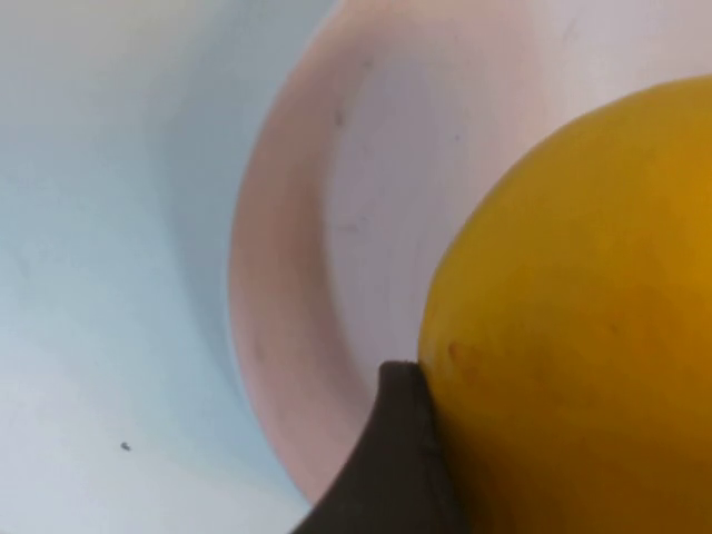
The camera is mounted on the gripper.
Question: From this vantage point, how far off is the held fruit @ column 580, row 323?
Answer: ~8.0cm

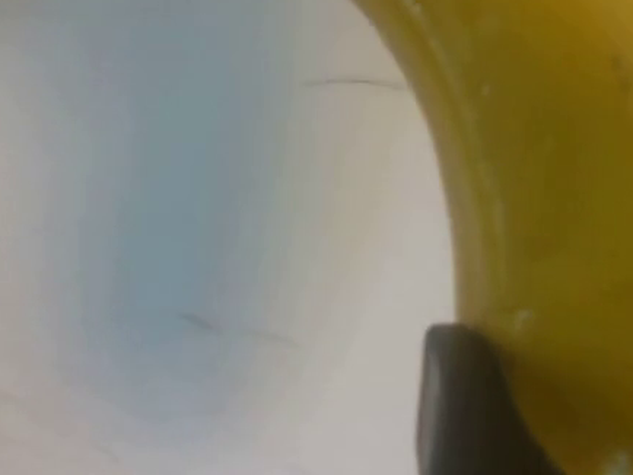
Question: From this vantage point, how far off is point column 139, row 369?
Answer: ~23.5cm

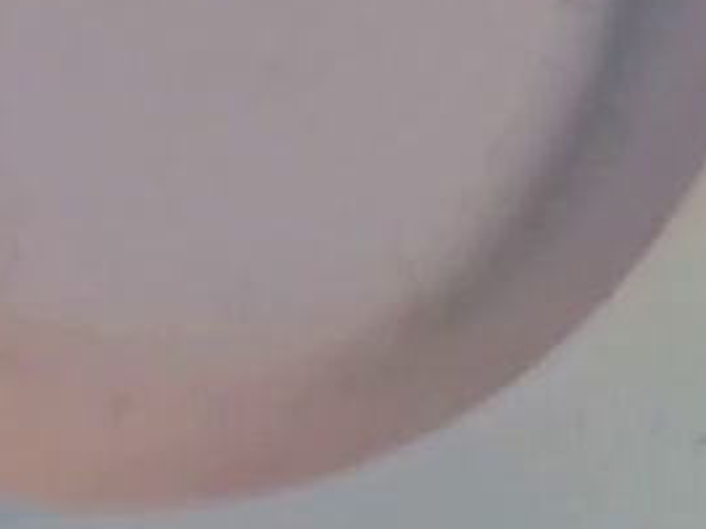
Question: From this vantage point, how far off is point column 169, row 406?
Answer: ~24.8cm

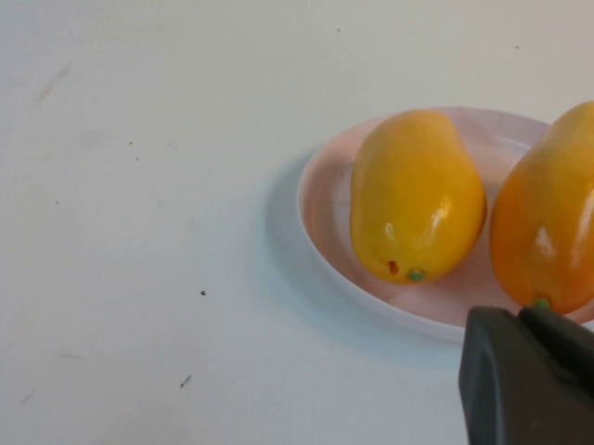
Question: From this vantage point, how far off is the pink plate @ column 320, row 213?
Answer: ~32.0cm

